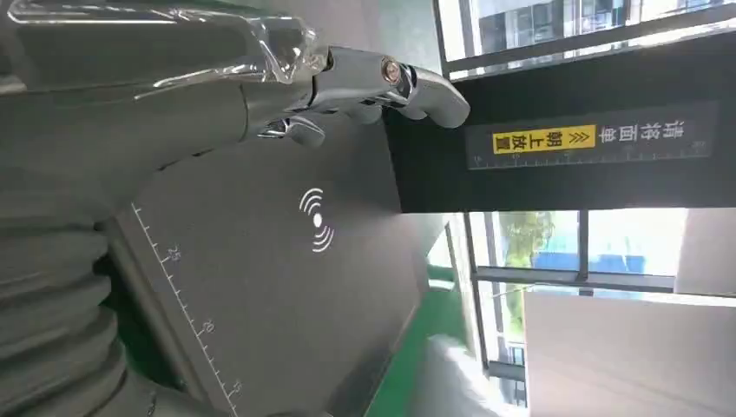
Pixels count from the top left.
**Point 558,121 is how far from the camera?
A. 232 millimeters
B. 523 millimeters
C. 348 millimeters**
C

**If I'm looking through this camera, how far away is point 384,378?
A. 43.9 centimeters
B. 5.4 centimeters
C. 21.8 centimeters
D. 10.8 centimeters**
A

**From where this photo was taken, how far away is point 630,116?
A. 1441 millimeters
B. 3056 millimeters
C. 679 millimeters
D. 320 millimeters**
D

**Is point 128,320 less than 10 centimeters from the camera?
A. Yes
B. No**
B

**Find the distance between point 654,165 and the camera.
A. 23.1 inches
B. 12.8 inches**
B

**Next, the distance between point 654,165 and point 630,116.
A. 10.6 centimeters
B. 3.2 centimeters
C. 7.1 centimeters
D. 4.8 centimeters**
D

